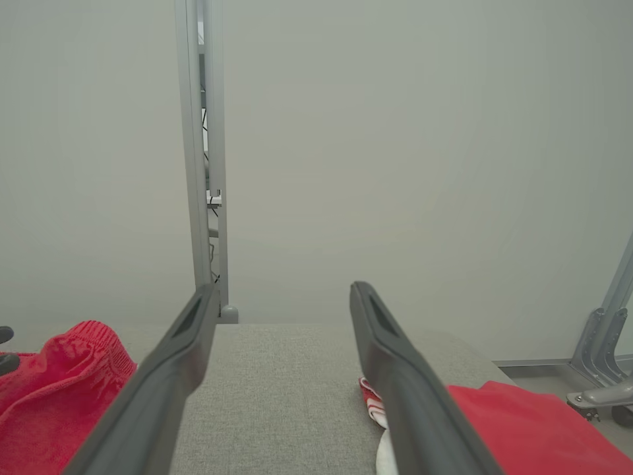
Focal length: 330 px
Question: Need the closer of pixel (436,109) and pixel (314,316) to the camera.
Answer: pixel (436,109)

Question: How far off is pixel (354,220) from whoever took this picture, in millimeters?
Answer: 708

Question: what is distance between pixel (422,311) and pixel (88,97)
Report lengths in millimeters.
Answer: 828

Question: How much farther into the scene does pixel (88,97) lie than pixel (229,359), in millimeters?
Answer: 186

